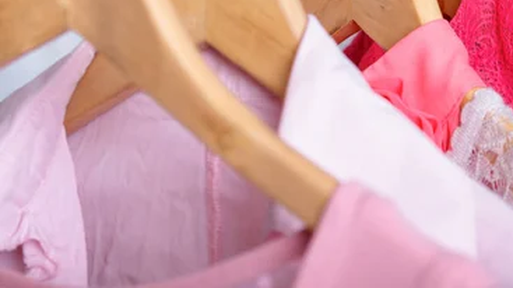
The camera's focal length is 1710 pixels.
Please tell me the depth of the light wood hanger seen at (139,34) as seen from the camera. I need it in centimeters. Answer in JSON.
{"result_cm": 71.3}
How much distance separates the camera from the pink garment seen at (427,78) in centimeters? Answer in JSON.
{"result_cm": 82.2}
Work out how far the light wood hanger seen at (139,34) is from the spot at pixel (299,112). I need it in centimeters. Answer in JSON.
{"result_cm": 8.0}
